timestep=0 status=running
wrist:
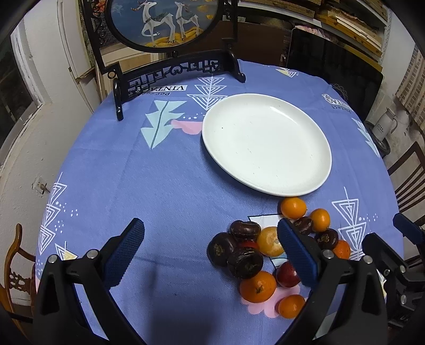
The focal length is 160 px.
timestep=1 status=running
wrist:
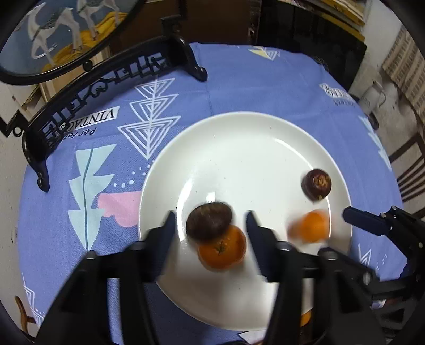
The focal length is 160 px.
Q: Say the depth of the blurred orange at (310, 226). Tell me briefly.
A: Approximately 14.2 cm.
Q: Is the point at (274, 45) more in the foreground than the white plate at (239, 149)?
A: no
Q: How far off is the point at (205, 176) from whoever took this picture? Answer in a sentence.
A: The depth is 19.1 cm.
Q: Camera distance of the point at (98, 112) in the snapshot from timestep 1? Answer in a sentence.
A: The camera is 25.1 cm from the point at (98, 112) in the snapshot from timestep 1.
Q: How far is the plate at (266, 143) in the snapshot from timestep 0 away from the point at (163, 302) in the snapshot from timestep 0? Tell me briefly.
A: About 31.2 cm, straight-line.
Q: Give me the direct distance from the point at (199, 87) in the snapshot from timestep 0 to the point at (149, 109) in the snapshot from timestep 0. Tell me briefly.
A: About 15.6 cm.
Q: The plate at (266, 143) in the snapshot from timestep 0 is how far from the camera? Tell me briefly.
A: Close to 29.3 cm.
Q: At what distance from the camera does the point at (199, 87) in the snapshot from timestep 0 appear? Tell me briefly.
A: Estimated at 41.8 cm.
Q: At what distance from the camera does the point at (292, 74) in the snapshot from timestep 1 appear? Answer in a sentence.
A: I'd estimate 30.8 cm.
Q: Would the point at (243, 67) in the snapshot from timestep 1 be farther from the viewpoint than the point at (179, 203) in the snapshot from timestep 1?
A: yes
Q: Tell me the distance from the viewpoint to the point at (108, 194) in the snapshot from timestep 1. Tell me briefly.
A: Approximately 18.5 cm.
